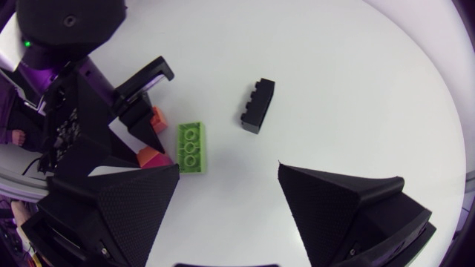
Query: what depth is the green brick at <190, 133> at
Result: 0.21 m
Query: The length of the green brick at <190, 133> is what?
Result: 0.06 m
